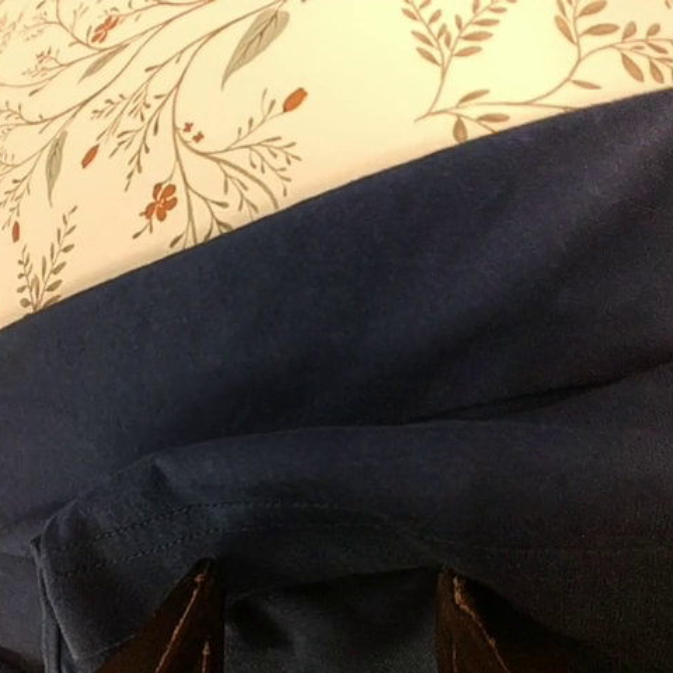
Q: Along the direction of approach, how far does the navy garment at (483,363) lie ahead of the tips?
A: 2.1 cm.
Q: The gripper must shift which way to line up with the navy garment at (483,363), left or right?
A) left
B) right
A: B)
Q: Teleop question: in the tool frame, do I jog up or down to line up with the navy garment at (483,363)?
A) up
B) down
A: A)
